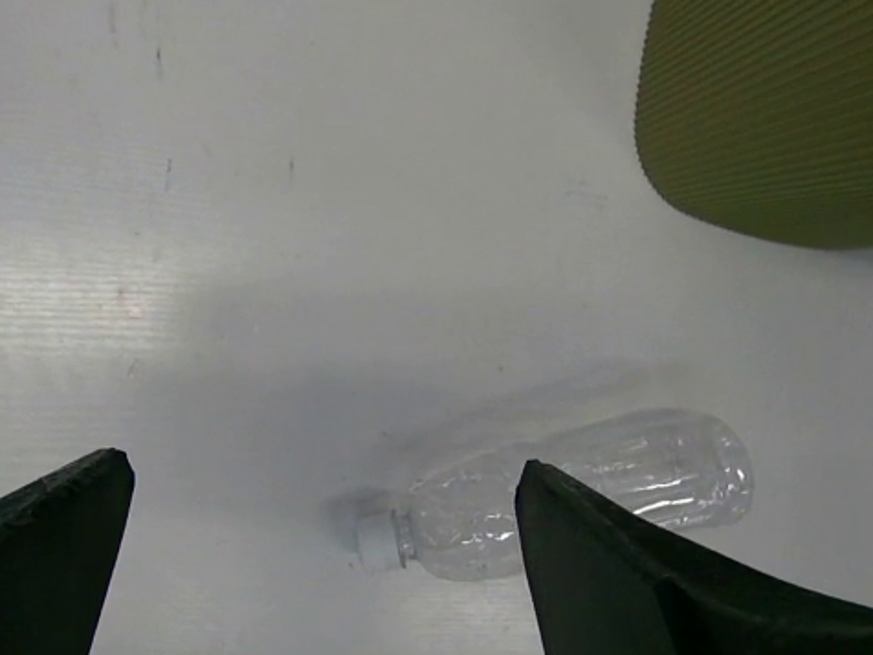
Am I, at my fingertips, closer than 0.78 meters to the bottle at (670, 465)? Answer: yes
